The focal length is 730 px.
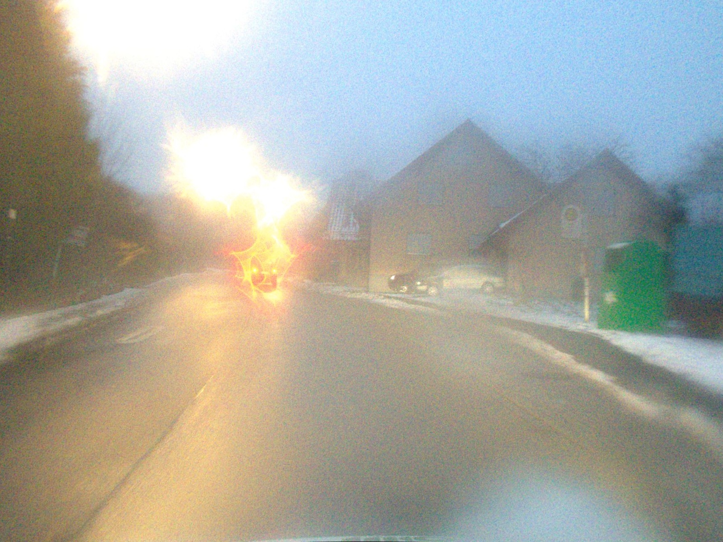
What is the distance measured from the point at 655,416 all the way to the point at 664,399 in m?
0.83

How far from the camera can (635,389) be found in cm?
912

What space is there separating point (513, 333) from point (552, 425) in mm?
10573

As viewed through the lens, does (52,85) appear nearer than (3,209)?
No

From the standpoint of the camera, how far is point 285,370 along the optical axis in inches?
430

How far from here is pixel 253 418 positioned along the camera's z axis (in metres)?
7.50

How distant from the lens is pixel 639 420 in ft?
25.1

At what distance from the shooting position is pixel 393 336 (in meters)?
16.7

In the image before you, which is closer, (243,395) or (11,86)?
(243,395)

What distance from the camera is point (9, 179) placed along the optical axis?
1707cm

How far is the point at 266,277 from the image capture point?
48165 mm

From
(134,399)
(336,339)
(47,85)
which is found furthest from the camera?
(47,85)

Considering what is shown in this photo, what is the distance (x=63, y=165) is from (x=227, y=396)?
13323mm

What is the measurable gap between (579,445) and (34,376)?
7.23 m

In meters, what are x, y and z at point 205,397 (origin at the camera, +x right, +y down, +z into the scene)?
(-1.83, 1.41, 8.54)

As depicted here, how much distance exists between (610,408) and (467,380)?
7.99ft

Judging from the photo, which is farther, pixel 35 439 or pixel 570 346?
pixel 570 346

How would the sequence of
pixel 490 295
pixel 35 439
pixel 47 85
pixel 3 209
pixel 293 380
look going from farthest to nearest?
pixel 490 295
pixel 47 85
pixel 3 209
pixel 293 380
pixel 35 439

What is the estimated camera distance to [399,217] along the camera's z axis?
137 ft

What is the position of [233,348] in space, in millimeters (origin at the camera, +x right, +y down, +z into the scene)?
(-2423, 1388, 13826)

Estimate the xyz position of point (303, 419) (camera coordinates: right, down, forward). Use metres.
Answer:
(-0.59, 1.45, 7.46)

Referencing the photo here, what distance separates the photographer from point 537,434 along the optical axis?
7078mm

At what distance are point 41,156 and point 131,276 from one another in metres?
17.4
